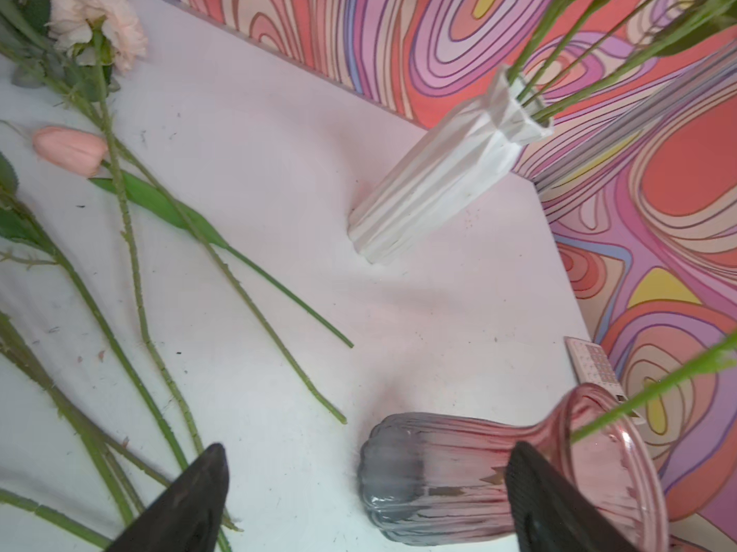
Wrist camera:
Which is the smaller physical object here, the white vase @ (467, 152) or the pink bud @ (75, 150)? The pink bud.
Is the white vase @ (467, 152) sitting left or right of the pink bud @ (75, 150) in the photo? Right.
